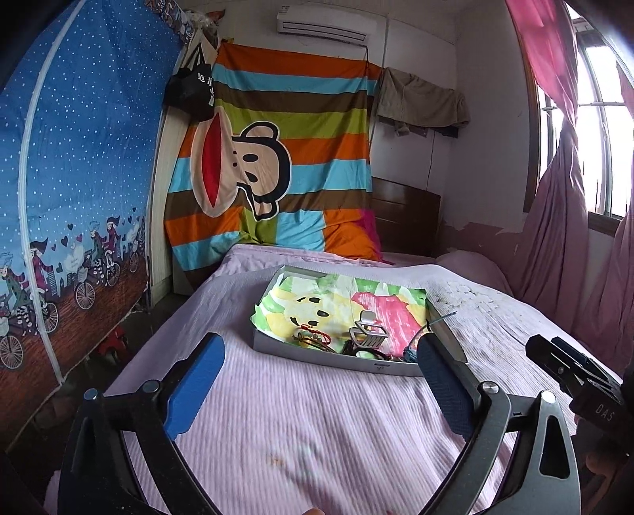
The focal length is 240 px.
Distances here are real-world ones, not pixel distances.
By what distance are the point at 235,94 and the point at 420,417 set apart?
180.0 centimetres

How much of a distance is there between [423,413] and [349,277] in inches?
13.12

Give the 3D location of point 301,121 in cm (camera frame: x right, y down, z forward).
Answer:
(-11.6, -99.5, 144.4)

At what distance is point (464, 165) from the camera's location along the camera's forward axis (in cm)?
152.9

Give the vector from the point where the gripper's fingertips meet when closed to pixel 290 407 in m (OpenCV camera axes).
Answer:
(-0.030, 0.118, 0.102)

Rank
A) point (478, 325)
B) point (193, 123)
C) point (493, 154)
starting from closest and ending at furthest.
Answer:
point (478, 325), point (193, 123), point (493, 154)

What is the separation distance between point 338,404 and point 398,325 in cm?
25.0

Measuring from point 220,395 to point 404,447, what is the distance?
20.9 centimetres

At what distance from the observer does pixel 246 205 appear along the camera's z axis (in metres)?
1.28

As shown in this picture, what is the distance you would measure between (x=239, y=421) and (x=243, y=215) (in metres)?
1.20

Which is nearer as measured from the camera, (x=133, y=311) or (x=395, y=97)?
(x=133, y=311)

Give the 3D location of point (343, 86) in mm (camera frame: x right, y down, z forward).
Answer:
(186, -1349, 1442)

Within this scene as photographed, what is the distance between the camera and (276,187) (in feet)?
4.71

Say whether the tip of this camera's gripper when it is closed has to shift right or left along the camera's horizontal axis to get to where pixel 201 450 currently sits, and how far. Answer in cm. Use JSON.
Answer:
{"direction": "left", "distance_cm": 10.0}

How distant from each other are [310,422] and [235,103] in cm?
170.0

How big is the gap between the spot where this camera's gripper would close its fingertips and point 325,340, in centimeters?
24.1

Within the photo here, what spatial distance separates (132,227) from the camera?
76.0cm

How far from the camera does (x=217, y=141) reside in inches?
47.43

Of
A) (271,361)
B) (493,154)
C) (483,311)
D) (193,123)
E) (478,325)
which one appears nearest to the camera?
(271,361)

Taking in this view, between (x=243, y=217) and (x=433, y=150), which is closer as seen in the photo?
(x=243, y=217)

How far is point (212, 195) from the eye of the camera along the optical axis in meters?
1.19

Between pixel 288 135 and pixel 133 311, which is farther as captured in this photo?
pixel 288 135

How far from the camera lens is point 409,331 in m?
0.44

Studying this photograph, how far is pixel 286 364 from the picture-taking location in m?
0.30

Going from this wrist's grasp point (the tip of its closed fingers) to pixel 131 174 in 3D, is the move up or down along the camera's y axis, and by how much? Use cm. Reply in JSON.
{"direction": "up", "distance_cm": 39.4}

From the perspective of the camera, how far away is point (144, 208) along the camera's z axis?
840mm

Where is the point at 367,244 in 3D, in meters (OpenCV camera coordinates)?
(0.286, -0.133, 1.405)
